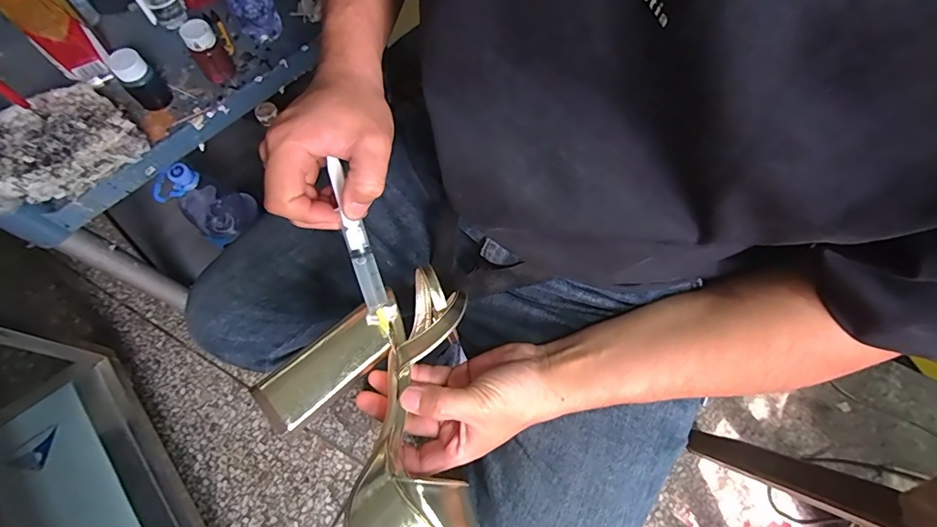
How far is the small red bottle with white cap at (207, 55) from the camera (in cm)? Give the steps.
Edge pixels: (187, 21), (228, 82)
True span ~ 9.5 cm
Span in the image = sqrt((228 - 187)**2 + (82 - 21)**2) = 73 px
Focal length ~ 450 px
Distance from the camera = focal length * true span / span in the image = 450 * 9.5 / 73 = 58.6 cm
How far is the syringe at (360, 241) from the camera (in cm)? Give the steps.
Edge pixels: (339, 160), (390, 342)
True span ~ 14.4 cm
Span in the image = sqrt((390 - 339)**2 + (342 - 160)**2) = 189 px
Distance from the camera = focal length * true span / span in the image = 450 * 14.4 / 189 = 34.3 cm
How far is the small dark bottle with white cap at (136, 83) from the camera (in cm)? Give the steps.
Edge pixels: (113, 52), (167, 106)
True span ~ 9.7 cm
Span in the image = sqrt((167 - 113)**2 + (106 - 52)**2) = 76 px
Distance from the camera = focal length * true span / span in the image = 450 * 9.7 / 76 = 57.4 cm
